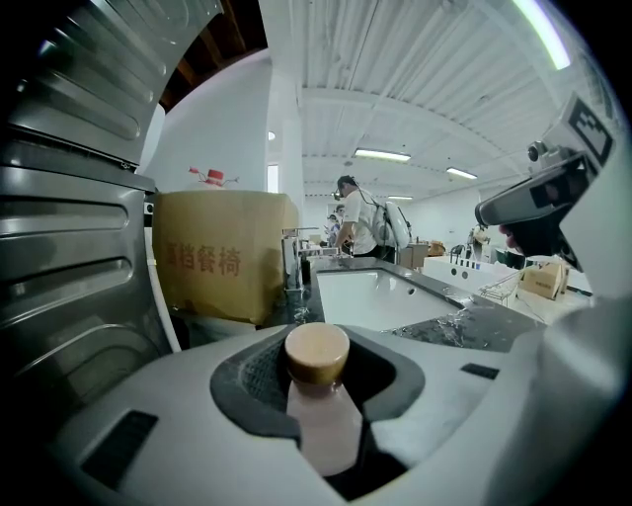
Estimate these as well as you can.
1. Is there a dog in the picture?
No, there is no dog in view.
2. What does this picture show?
A wide-angle view from a gripper holding an object with a round tan top, in a bright white room with a cardboard box, a sink set in a dark countertop, and a person wearing a backpack in the background.
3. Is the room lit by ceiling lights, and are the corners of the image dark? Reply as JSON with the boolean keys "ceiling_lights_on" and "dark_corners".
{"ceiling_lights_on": true, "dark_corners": true}
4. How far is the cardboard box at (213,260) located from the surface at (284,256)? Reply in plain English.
The cardboard box at (213,260) and the surface at (284,256) are 0.25m apart.
